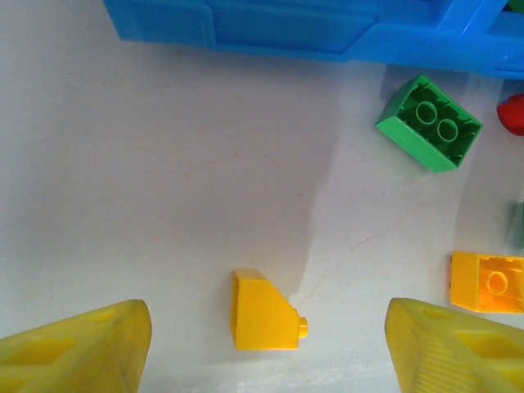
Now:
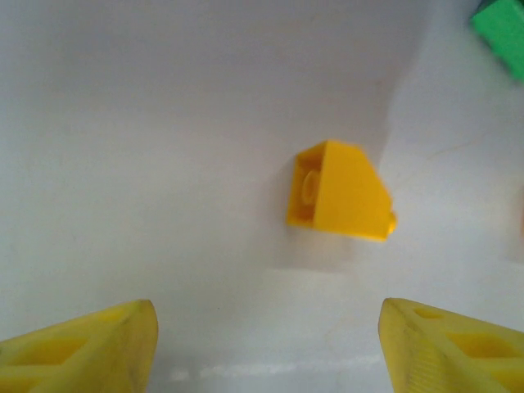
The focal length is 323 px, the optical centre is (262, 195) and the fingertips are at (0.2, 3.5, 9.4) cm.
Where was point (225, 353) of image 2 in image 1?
out of view
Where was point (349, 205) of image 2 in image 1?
[262, 326]
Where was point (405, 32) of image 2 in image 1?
[319, 146]
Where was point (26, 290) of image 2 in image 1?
out of view
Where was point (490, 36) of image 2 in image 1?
[394, 138]
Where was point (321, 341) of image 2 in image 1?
out of view
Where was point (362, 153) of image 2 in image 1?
[268, 281]
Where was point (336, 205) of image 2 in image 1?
[252, 329]
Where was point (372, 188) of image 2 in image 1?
[280, 310]
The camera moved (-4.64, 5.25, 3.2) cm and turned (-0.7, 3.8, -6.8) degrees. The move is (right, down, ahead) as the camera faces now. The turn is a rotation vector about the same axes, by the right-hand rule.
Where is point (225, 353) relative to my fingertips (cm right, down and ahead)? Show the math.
Match in image 1: out of view, so can't triangulate
Estimated depth: about 12.9 cm
Right of the camera = (x - centre x) * depth / focal length = (225 - 262) * 12.9 / 323 = -1.5 cm
Down from the camera = (y - centre y) * depth / focal length = (353 - 195) * 12.9 / 323 = 6.3 cm
Offset = (right, down, depth) - fingertips = (-1.5, 6.3, 12.9) - (0.2, 3.5, 9.4) = (-1.7, 2.8, 3.5) cm
Between the fingers? no
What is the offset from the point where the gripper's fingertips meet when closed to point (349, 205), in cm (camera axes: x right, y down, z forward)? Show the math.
Match in image 1: (262, 326)
Lens distortion: small
Corrected for the turn = (262, 326) rotated by (0.7, -3.8, 6.8) degrees = (225, 320)
Shift in x = 225 - 349 = -124 px
Pixels from centre = 225 - 262 = -37 px
Depth = (focal length * move right - pixels from centre * move ahead) / shift = (323 * (-4.64) - (-37) * 3.2) / (-124) = (-1498.72 - (-118.4)) / (-124) = -1380.32 / (-124) = 11.1 cm
Right of the camera = (x - centre x) * depth / focal length = (349 - 262) * 11.1 / 323 = 3.0 cm
Down from the camera = (y - centre y) * depth / focal length = (205 - 195) * 11.1 / 323 = 0.3 cm
Offset = (right, down, depth) - fingertips = (3.0, 0.3, 11.1) - (0.2, 3.5, 9.4) = (2.8, -3.2, 1.7) cm
Between the fingers? no
